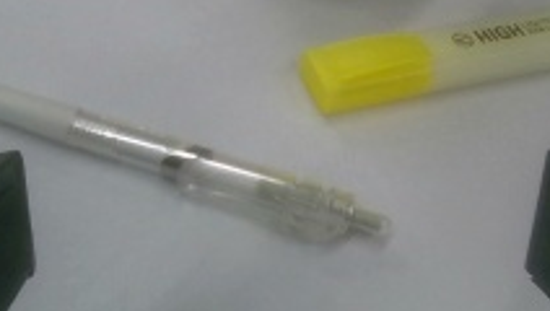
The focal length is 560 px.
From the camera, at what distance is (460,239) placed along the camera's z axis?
0.168 meters

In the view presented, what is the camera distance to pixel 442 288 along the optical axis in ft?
0.517

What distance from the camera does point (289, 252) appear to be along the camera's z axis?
157 millimetres

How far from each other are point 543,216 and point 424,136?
0.099 m

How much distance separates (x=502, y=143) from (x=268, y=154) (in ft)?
0.260

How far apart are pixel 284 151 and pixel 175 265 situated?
0.168 feet

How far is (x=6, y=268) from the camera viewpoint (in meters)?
0.077

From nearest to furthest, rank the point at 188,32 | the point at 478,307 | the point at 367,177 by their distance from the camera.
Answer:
the point at 478,307, the point at 367,177, the point at 188,32

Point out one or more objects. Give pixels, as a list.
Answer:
- clear pen (154, 161)

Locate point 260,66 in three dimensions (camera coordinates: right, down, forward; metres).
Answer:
(-0.006, -0.032, 0.199)

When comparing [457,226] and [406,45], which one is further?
[406,45]

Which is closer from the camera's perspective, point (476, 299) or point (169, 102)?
point (476, 299)

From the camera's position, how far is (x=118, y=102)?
17.9 cm

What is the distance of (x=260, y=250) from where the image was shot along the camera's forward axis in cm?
15.5

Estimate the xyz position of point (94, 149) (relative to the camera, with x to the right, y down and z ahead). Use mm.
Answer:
(-54, -2, 165)

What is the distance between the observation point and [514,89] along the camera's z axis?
0.212m

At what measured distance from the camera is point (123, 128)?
165mm
